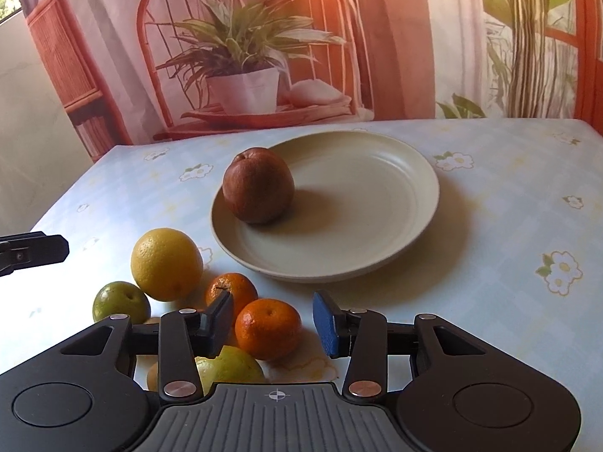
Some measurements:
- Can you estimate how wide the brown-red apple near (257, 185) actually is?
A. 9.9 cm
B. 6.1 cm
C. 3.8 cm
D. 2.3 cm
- B
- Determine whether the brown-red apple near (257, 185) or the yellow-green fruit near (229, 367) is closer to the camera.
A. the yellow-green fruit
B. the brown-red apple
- A
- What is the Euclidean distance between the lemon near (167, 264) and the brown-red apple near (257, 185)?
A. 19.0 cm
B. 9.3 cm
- B
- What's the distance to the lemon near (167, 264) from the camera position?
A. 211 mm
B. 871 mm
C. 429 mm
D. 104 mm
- A
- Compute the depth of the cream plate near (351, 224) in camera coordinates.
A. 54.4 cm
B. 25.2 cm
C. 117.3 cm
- B
